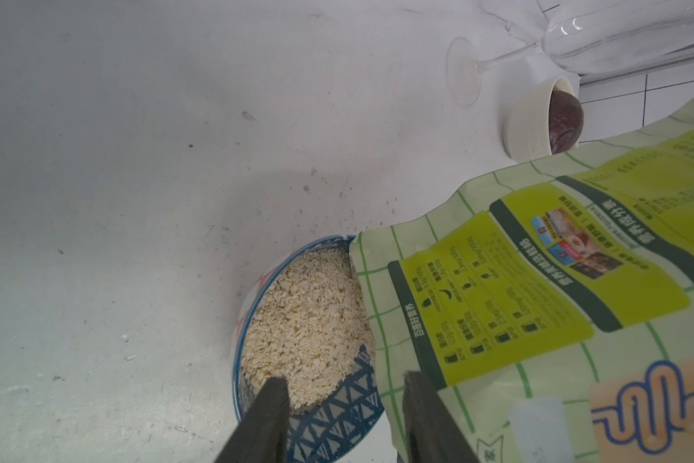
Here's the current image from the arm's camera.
What does the arm have to do, in the gripper's frame, to bring its fingertips to the breakfast bowl at pixel column 336, row 423? (in centimetres) No need to be exact. -> Head 0 centimeters to the right, 11 centimeters down and 5 centimeters forward.
In this image, how far are the gripper's fingertips from the oat pouch at pixel column 549, row 292? (in centimetres) No need to be exact. -> About 10 centimeters from the oat pouch at pixel column 549, row 292.
